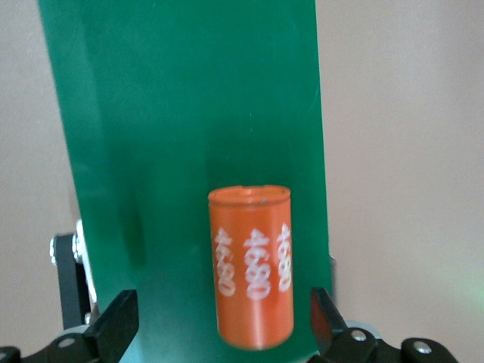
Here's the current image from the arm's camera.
My fingers reach the orange cylinder at (252,267) once I move 14 mm right, 24 mm up and 19 mm back.
